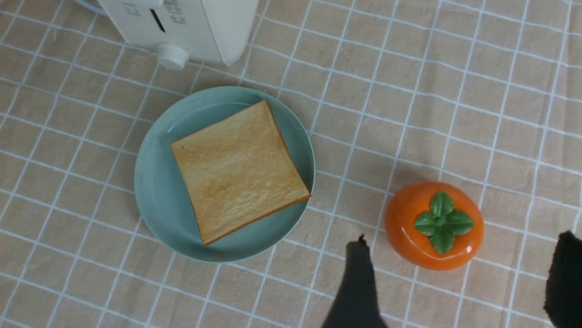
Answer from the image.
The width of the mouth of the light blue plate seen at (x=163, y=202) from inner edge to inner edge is 172mm.
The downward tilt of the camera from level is 76°.
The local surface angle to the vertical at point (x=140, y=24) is 1°.
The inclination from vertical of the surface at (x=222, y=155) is 86°.
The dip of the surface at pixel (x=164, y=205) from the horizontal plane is 14°.
